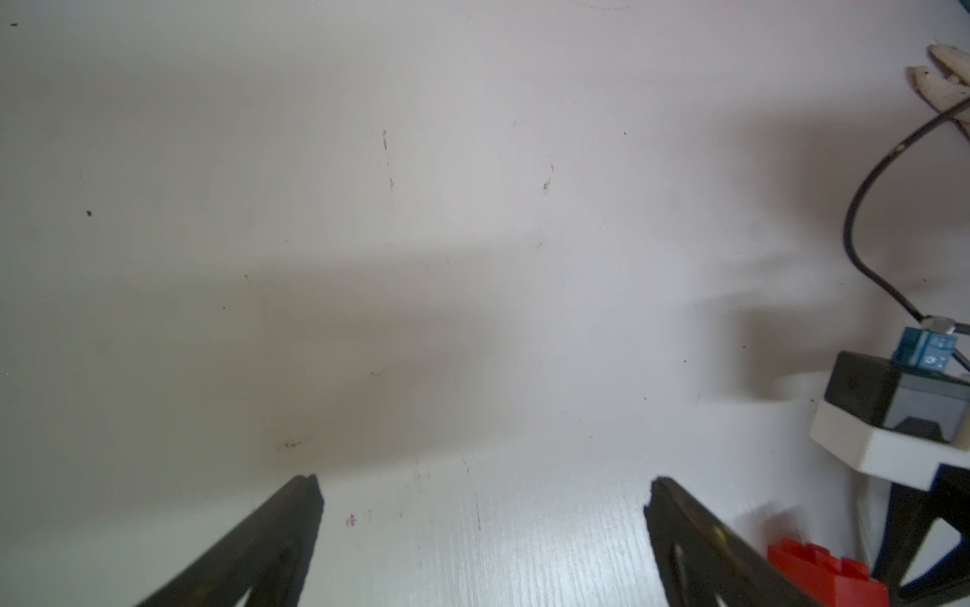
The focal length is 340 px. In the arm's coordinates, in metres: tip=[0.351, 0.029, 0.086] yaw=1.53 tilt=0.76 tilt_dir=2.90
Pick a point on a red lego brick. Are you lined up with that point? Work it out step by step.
Red lego brick: at (833, 580)
Going straight down, the gripper lands at: (454, 456)
Gap right in the picture ≈ 0.175 m
Gap up in the picture ≈ -0.052 m
Picture right, in the arm's axes = (cos(yaw), sin(yaw)) = (cos(1.53), sin(1.53)) = (0.041, 0.999)
Picture up, in the arm's axes = (-sin(yaw), cos(yaw)) = (-0.999, 0.041)
Move = gap right × picture right + gap up × picture up = 0.175 × (0.041, 0.999) + (-0.052) × (-0.999, 0.041) = (0.059, 0.173) m
New position = tip + move = (0.351, 0.029) + (0.059, 0.173) = (0.410, 0.202) m
Length of the move = √(0.059² + 0.173²) = 0.183 m
Lined up (within 0.02 m)? 0.183 ≥ 0.02, so no
